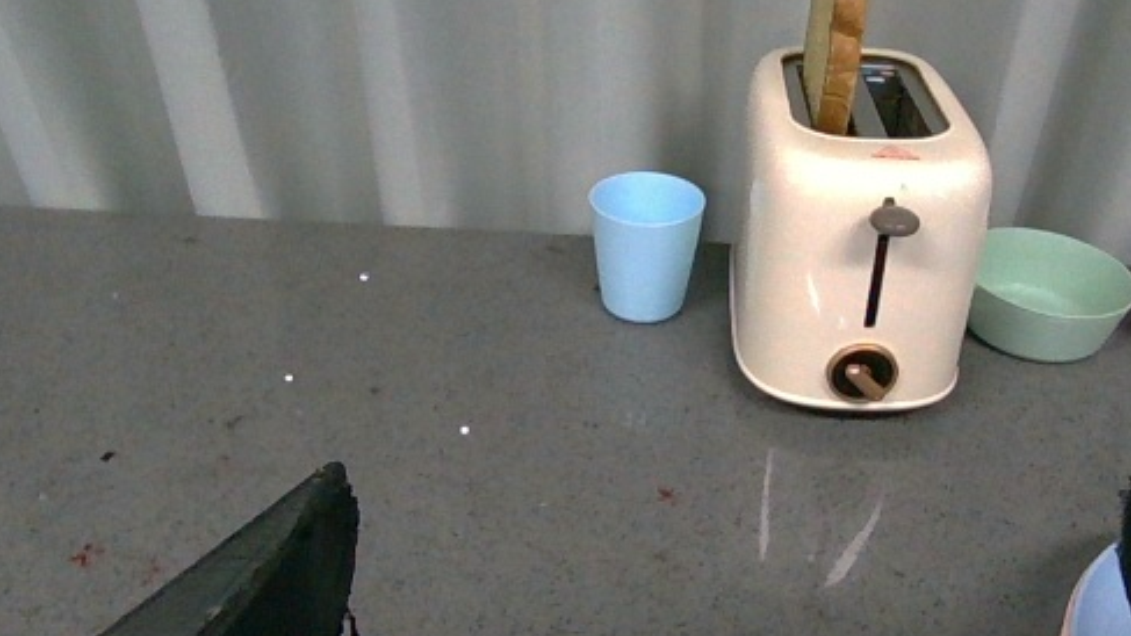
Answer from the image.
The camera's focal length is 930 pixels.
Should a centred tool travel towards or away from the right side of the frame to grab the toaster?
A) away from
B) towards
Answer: B
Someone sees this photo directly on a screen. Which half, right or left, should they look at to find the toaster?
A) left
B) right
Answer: B
